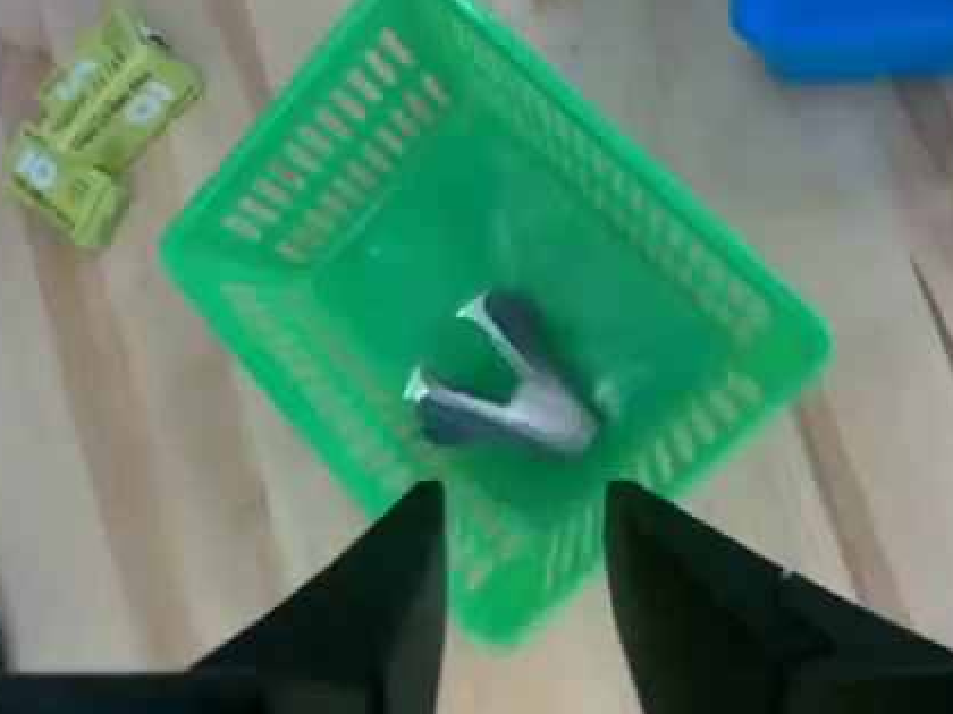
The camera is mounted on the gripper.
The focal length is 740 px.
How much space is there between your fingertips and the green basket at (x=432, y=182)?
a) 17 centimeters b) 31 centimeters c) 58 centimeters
a) 17 centimeters
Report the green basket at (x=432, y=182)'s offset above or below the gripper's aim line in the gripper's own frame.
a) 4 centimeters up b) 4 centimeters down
a) 4 centimeters up
